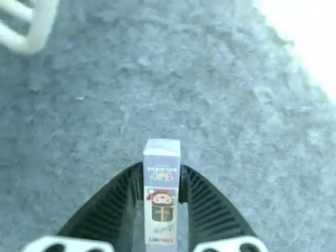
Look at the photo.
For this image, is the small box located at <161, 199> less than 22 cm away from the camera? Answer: Yes.
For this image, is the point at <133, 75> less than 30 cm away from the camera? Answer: Yes.
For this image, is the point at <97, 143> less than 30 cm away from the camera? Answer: Yes.
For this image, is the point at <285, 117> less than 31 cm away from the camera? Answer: Yes.
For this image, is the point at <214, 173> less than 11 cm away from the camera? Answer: No.
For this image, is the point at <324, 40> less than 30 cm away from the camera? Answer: Yes.
